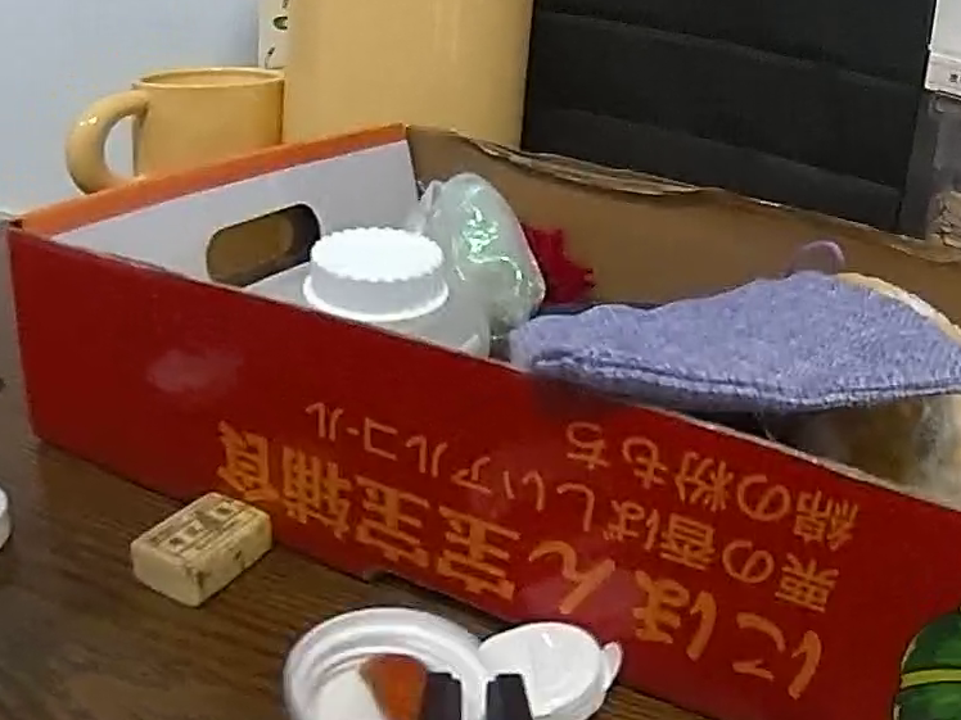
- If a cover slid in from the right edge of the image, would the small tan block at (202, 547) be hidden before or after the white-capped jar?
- after
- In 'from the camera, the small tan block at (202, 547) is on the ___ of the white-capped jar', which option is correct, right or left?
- left
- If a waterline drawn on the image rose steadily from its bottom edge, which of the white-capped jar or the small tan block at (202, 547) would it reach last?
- the white-capped jar
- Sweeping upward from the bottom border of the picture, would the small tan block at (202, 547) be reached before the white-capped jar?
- yes
